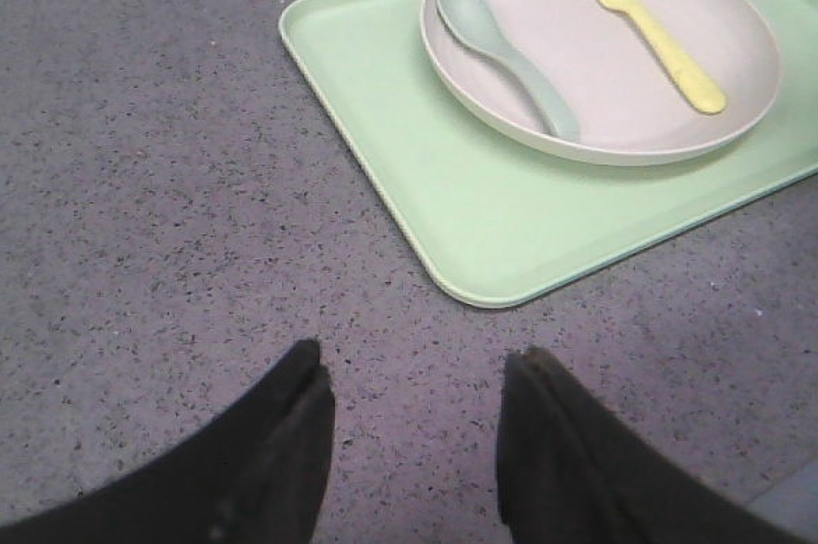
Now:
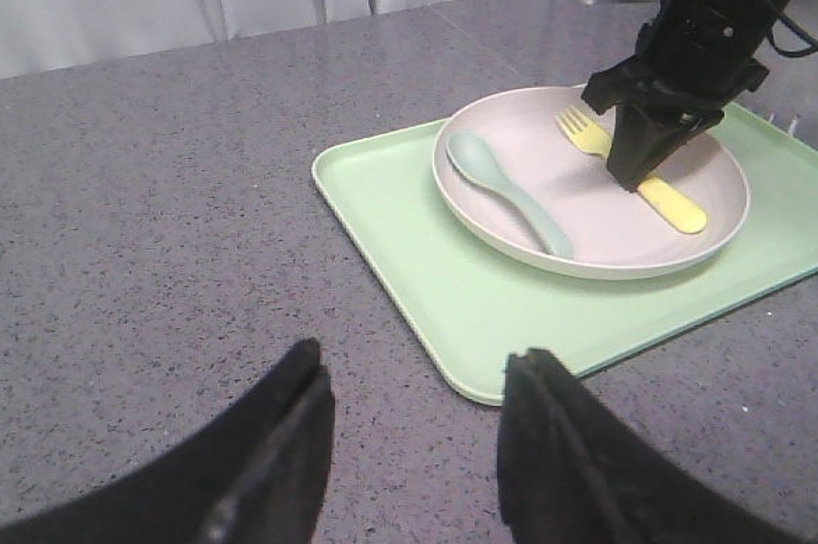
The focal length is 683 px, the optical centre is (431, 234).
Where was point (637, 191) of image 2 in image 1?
[656, 60]
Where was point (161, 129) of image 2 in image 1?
out of view
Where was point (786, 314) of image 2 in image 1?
[810, 206]
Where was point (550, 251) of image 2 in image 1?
[554, 132]
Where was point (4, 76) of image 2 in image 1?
out of view
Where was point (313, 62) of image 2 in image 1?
out of view
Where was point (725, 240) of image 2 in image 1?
[752, 123]
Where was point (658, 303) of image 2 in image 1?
[670, 192]
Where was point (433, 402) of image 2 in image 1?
[417, 302]
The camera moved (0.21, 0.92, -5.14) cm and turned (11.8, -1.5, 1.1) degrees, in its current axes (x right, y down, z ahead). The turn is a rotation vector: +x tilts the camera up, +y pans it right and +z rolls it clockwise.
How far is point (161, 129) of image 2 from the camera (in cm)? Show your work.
Same point in image 1: out of view, so can't triangulate
Depth ~ 56.7 cm
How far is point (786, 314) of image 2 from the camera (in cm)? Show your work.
Same point in image 1: (810, 206)
Lens distortion: small
Without the rotation = (810, 206) rotated by (-11.8, 1.5, -1.1) degrees = (839, 341)
Disparity in x = 839 - 786 = 53 px
Pixels from centre = 839 - 431 = 408 px
Depth = (focal length * move right - pixels from centre * move ahead) / disparity = (683 * 0.21 - 408 * (-5.14)) / 53 = (143.43 - (-2097.12)) / 53 = 2240.55 / 53 = 42.3 cm
